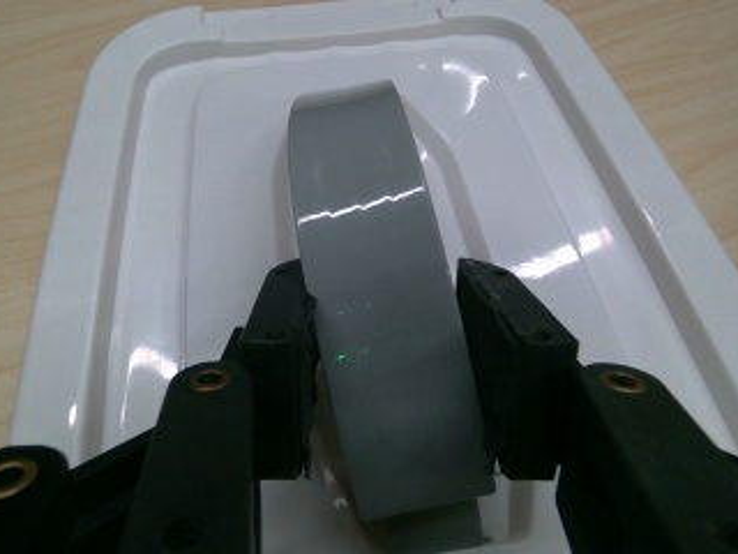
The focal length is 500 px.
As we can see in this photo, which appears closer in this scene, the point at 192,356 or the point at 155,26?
the point at 192,356

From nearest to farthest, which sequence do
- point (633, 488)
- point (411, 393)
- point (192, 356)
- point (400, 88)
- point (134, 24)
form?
point (633, 488) < point (411, 393) < point (192, 356) < point (400, 88) < point (134, 24)

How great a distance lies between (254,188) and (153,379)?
0.196ft

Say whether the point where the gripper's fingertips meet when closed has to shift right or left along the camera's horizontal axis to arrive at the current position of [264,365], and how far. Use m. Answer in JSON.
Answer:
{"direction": "left", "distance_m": 0.020}

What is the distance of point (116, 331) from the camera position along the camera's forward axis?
0.12 metres

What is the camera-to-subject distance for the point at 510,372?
7.4 cm

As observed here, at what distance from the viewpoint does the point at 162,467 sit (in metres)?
0.05

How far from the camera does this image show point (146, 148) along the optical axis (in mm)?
150

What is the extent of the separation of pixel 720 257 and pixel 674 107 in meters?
0.07

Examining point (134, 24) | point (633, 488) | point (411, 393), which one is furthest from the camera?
point (134, 24)

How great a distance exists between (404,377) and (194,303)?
0.06m

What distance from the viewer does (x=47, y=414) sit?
107mm

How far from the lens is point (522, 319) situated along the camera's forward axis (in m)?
0.08

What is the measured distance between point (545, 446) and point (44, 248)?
129 millimetres

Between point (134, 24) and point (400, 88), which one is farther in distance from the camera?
point (134, 24)

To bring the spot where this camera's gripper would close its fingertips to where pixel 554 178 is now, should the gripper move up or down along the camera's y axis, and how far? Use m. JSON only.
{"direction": "up", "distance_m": 0.036}

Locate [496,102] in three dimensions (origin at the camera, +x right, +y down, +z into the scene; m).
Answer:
(0.042, -0.057, 0.166)

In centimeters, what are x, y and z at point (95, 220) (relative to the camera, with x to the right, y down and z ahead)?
(-7.6, -1.6, 13.5)

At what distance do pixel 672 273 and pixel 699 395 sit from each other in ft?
0.10

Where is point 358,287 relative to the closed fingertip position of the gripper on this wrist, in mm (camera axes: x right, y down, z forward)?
(-6, -6, -26)

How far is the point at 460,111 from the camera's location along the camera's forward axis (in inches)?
6.37

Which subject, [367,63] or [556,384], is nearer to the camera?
[556,384]

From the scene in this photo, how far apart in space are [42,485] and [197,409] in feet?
0.06

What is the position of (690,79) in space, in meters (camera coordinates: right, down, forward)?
(0.117, -0.072, 0.186)

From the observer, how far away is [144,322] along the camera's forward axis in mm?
120

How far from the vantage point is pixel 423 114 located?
16.4 centimetres

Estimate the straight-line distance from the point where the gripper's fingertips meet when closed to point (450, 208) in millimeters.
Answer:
48
